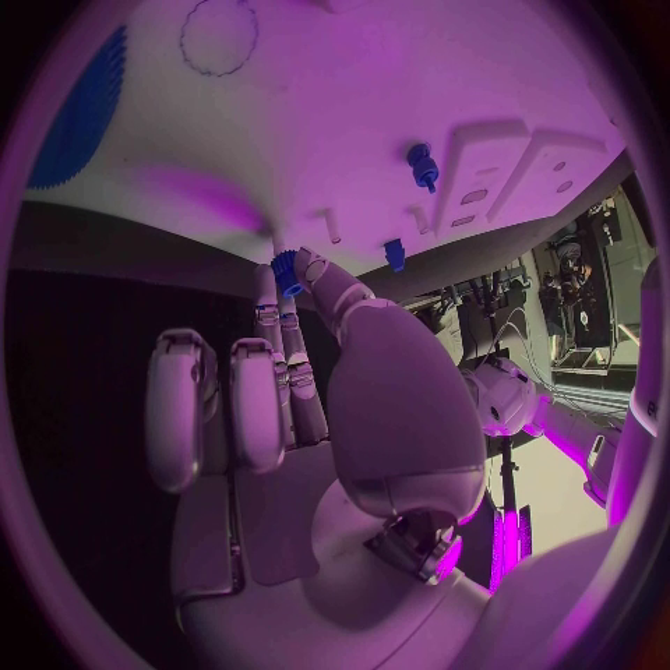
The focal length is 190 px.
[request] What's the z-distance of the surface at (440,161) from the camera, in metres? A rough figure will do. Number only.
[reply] 0.08
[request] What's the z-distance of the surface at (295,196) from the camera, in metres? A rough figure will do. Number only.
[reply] 0.10
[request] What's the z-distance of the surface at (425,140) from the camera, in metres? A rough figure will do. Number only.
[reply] 0.07
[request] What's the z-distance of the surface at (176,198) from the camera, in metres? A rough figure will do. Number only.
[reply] 0.07
